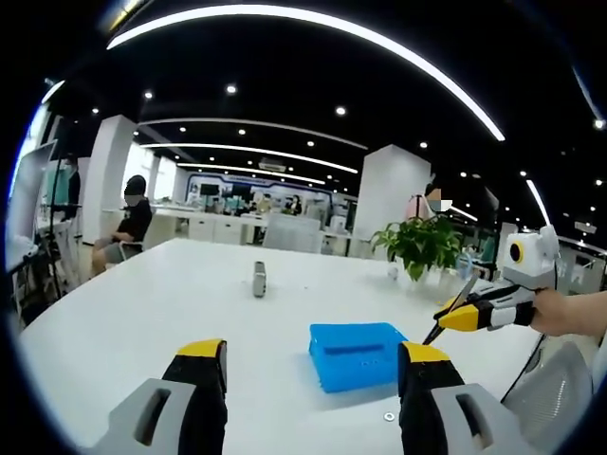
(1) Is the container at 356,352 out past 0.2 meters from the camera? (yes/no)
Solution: yes
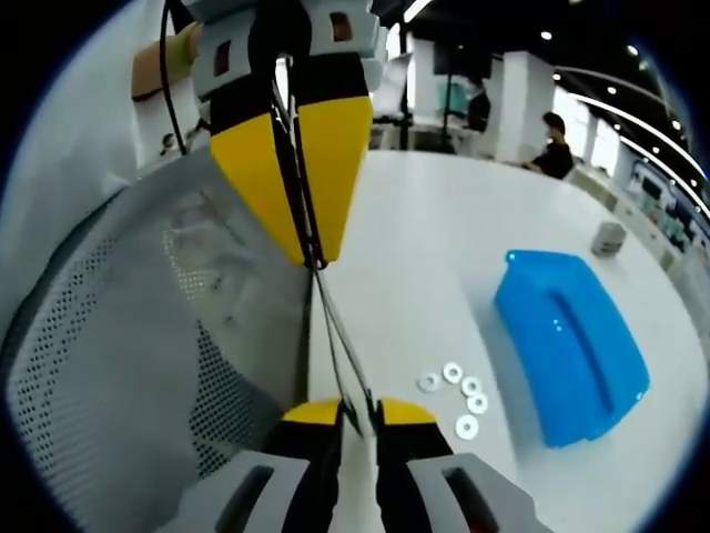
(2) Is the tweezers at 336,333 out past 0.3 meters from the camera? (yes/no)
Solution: no
